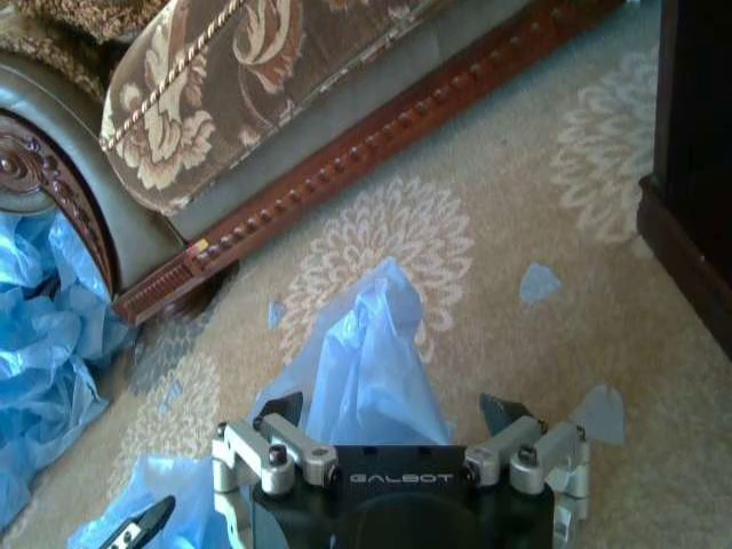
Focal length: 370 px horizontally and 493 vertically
**Report the point-to-point distance between the spot at pixel (172, 376) and the spot at pixel (350, 114). (in cm) Roughly is fine.**
67

**I want to know how far the spot at pixel (454, 205) is from the camera. (in cm) Roughly is fine.**
77

**How far into the scene is the spot at pixel (172, 376), counting from the camera (cm)? Roughly is fine.**
95

**How far into the scene is the spot at pixel (339, 74), counting from the camera (cm)? Roughly is fine.**
65

**what is distance of the spot at pixel (558, 197) to the camera
(in cm) Roughly is fine.**
65

